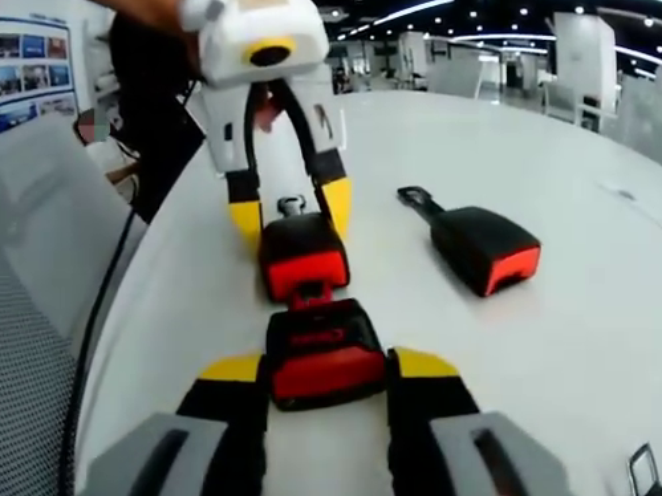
**Question:** Is point [389, 194] or is point [425, 65] the farther one from the camera?
A: point [425, 65] B: point [389, 194]
**Answer:** A

**Question:** Tell me if point [277, 429] is nearer to the camera than 4.8 centimetres.
A: No B: Yes
**Answer:** A

**Question:** So how far away from us is point [523, 336] in this picture?
A: 12.1 centimetres B: 7.6 centimetres
**Answer:** A

**Question:** Estimate the distance between the camera and point [280, 300].
A: 16.3 centimetres B: 60.7 centimetres C: 31.5 centimetres D: 8.5 centimetres
**Answer:** A

